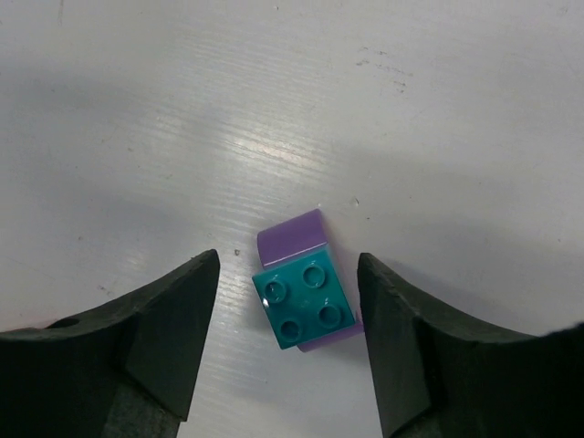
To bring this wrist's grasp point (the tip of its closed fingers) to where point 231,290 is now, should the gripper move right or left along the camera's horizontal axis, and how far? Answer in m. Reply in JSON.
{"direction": "left", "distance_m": 0.028}

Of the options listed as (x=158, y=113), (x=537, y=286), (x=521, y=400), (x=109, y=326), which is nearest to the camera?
(x=521, y=400)

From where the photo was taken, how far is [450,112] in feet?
0.525

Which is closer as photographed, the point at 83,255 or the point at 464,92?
the point at 464,92

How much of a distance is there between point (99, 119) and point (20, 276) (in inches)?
3.78

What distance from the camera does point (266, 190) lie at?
0.172 meters

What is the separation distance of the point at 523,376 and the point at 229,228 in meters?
0.146

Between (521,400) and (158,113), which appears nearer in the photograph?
(521,400)

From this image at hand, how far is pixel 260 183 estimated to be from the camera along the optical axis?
0.567 feet

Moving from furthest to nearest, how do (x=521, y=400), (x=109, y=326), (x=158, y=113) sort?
(x=158, y=113) > (x=109, y=326) > (x=521, y=400)

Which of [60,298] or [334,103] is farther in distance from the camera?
[60,298]

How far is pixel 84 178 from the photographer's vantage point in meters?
0.185

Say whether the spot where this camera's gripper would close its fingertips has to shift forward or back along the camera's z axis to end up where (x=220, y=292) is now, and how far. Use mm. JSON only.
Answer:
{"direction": "forward", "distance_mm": 28}

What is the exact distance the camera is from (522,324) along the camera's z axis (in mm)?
158

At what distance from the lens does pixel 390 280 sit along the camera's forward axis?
0.110 metres

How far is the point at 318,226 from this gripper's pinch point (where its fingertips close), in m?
0.023

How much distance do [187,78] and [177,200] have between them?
61 millimetres

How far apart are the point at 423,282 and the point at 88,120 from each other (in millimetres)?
186

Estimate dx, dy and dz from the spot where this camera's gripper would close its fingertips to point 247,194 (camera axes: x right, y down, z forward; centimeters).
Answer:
(-2.0, -2.9, 2.4)

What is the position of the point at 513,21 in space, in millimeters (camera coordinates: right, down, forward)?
(94, -86, 155)

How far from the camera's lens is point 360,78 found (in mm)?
165

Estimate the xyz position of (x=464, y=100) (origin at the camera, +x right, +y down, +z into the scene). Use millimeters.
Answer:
(74, -52, 159)

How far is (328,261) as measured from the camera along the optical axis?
0.473 ft

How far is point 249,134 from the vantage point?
0.173 meters

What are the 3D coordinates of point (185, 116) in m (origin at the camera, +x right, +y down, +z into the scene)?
(-0.056, -0.050, 0.177)

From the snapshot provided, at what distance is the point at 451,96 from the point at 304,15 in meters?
0.078

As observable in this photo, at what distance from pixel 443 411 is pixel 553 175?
5.31 inches
